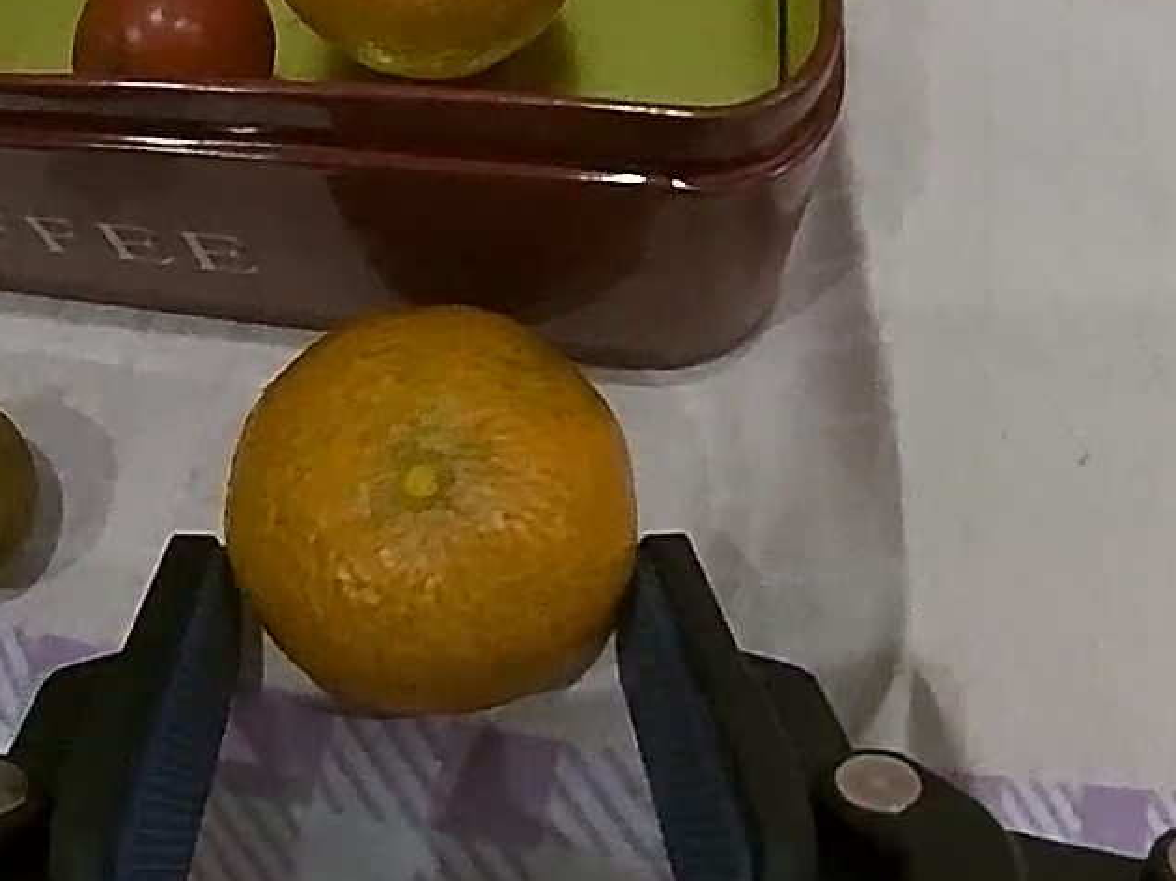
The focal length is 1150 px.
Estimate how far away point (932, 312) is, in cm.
13.4
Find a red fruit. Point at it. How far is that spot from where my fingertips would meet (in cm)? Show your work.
Where the fingertips would meet: at (429, 591), depth: about 12.9 cm
Red fruit: at (176, 2), depth: about 13.8 cm
Forward = object depth - fingertip depth = 13.8 - 12.9 = 0.9 cm
Right of the fingertips: about -3.2 cm
Down from the fingertips: about -7.0 cm
Straight-line distance = sqrt(forward^2 + right^2 + down^2) = sqrt(0.9^2 + (-3.2)^2 + (-7.0)^2) = 7.7 cm
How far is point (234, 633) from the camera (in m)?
0.11
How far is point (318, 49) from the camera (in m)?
0.16
